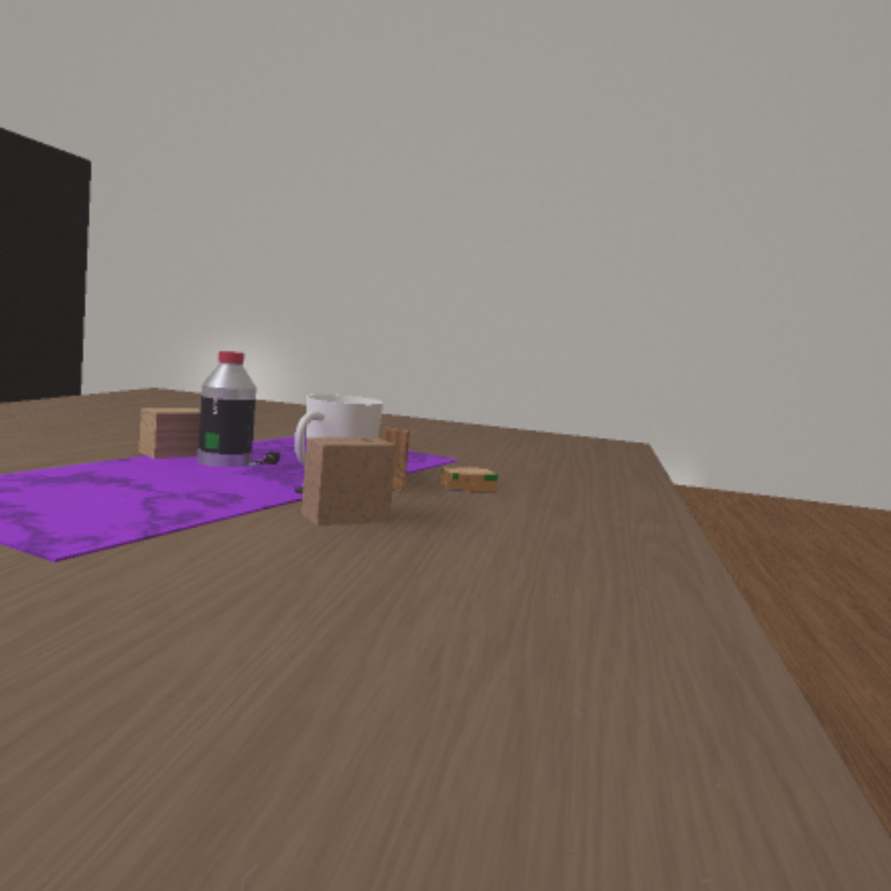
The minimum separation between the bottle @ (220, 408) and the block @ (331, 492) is 0.21 m.
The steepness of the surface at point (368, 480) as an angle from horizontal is 90°.
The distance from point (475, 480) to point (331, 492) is 0.25 m.
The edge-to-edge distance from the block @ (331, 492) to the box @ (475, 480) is 0.15 m.
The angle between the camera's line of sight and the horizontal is 9°.
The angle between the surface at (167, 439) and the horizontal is 90°.
